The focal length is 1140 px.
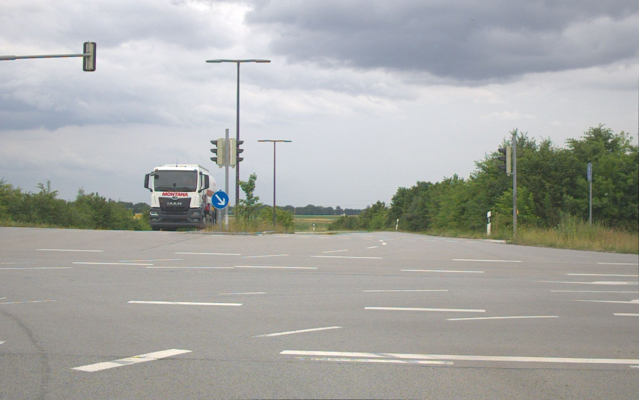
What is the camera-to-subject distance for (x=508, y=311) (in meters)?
14.0

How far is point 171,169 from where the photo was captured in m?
52.5

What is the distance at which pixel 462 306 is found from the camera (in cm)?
1452

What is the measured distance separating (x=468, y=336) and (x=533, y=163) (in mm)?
36087

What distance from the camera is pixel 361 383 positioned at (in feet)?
29.0

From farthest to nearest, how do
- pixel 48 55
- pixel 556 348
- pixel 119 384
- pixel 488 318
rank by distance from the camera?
1. pixel 48 55
2. pixel 488 318
3. pixel 556 348
4. pixel 119 384

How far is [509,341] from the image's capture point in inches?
449

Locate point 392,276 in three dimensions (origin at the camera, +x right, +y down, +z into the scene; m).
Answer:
(1.28, 1.35, 19.29)

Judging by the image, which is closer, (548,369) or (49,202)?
(548,369)

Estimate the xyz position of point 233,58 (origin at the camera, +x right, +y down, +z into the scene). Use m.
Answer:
(-3.33, -5.37, 45.09)

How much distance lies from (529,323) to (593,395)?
14.0 feet

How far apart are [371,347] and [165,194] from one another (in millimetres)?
42074

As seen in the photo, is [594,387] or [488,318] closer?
[594,387]

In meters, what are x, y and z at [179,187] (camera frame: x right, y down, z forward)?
(-6.33, -0.40, 52.38)

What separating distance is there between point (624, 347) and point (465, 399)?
341 centimetres

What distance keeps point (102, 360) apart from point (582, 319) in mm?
6175

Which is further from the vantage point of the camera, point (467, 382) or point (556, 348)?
point (556, 348)

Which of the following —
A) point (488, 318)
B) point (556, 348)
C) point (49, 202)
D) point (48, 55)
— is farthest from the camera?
point (49, 202)

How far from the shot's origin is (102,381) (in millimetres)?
8703

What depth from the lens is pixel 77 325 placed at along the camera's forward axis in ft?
39.2

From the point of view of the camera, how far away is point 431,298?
611 inches

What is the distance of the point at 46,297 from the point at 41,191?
43.8 meters

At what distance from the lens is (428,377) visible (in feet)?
30.6
